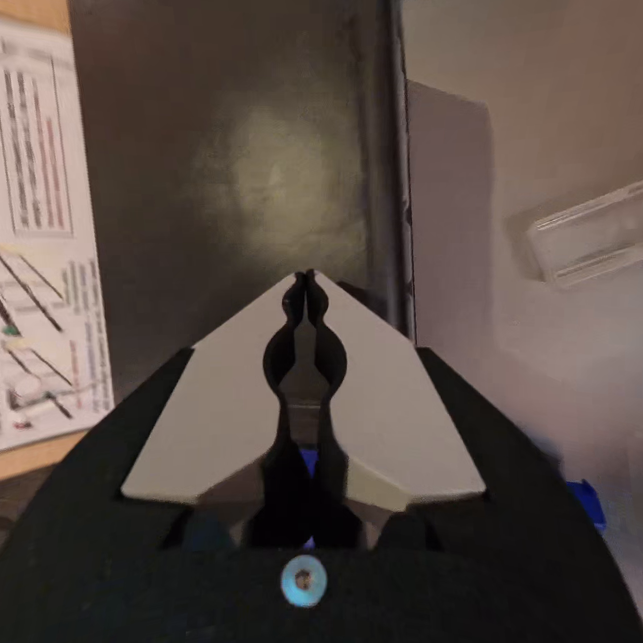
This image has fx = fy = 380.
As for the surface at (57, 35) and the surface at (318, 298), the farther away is the surface at (57, 35).
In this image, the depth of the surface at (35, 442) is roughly 0.258 m.
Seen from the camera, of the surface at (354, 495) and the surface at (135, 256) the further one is the surface at (135, 256).
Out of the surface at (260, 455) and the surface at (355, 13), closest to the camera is the surface at (260, 455).
